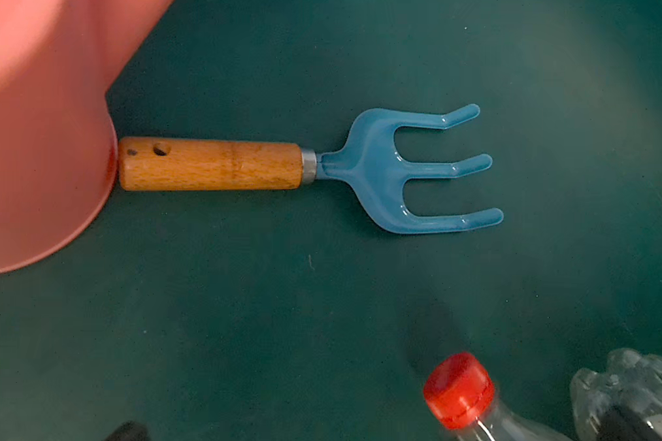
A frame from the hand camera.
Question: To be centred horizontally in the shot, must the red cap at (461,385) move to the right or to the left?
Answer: Left.

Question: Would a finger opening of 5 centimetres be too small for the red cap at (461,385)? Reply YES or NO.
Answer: NO.

